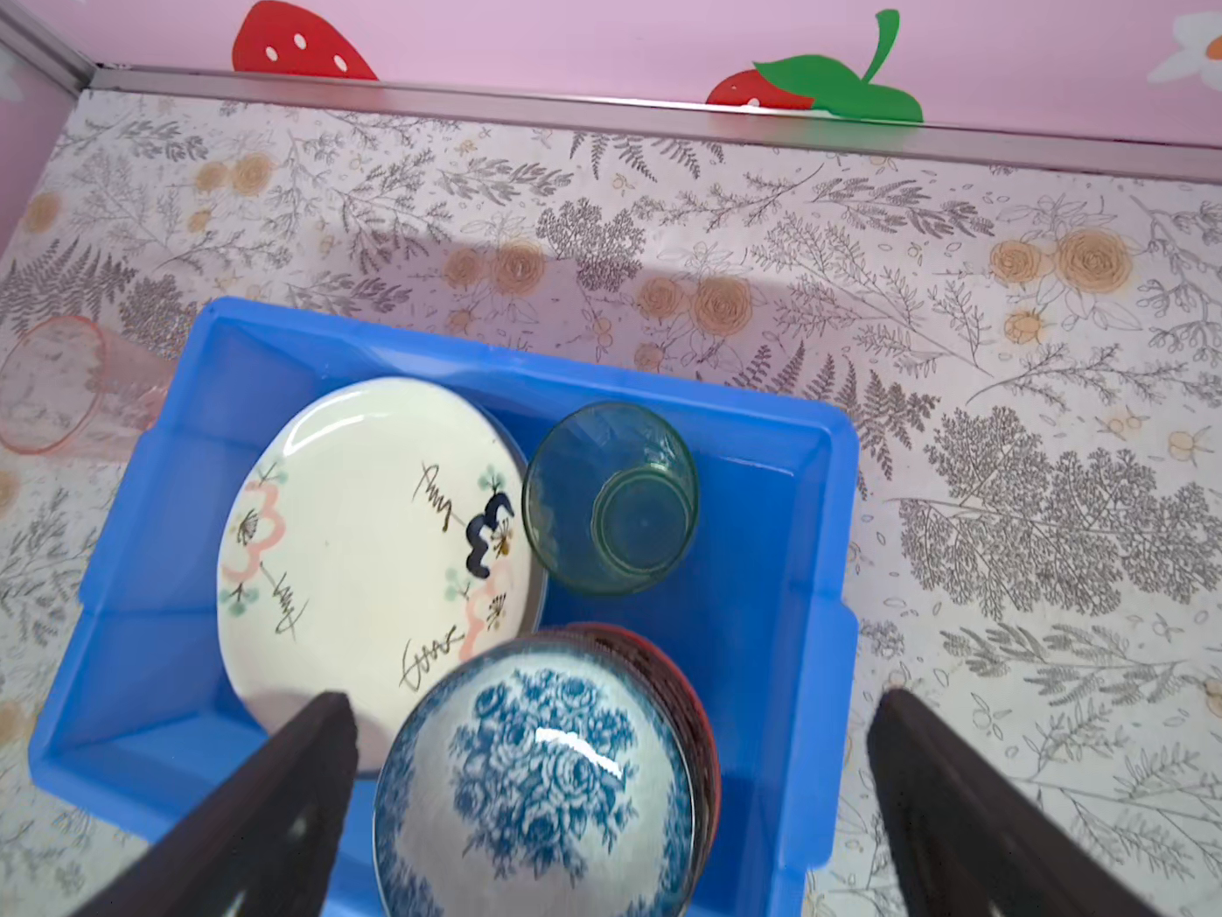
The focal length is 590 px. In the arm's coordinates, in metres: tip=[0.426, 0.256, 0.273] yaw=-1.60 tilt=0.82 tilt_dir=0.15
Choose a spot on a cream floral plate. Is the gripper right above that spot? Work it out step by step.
Cream floral plate: pixel (380, 576)
Where the gripper would land: (692, 644)
Error right in the picture ≈ -0.178 m
Error up in the picture ≈ 0.035 m
Picture right, in the arm's axes = (cos(yaw), sin(yaw)) = (cos(-1.60), sin(-1.60)) = (-0.029, -1.000)
Picture up, in the arm's axes = (-sin(yaw), cos(yaw)) = (1.000, -0.029)
Move = error right * picture right + error up * picture up = -0.178 * (-0.029, -1.000) + 0.035 * (1.000, -0.029) = (0.040, 0.177) m
Goal = tip + move = (0.426, 0.256) + (0.040, 0.177) = (0.466, 0.433) m
Distance to move = sqrt(0.040^2 + 0.177^2) = 0.181 m
Lined up (within 0.02 m)? 0.181 >= 0.02, so no
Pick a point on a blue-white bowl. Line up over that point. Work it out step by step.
Blue-white bowl: pixel (532, 816)
Where the gripper would land: (692, 644)
Error right in the picture ≈ -0.067 m
Error up in the picture ≈ -0.061 m
Picture right, in the arm's axes = (cos(yaw), sin(yaw)) = (cos(-1.60), sin(-1.60)) = (-0.029, -1.000)
Picture up, in the arm's axes = (-sin(yaw), cos(yaw)) = (1.000, -0.029)
Move = error right * picture right + error up * picture up = -0.067 * (-0.029, -1.000) + (-0.061) * (1.000, -0.029) = (-0.059, 0.069) m
Goal = tip + move = (0.426, 0.256) + (-0.059, 0.069) = (0.367, 0.325) m
Distance to move = sqrt((-0.059)^2 + 0.069^2) = 0.091 m
Lined up already (within 0.02 m)? 0.091 >= 0.02, so no
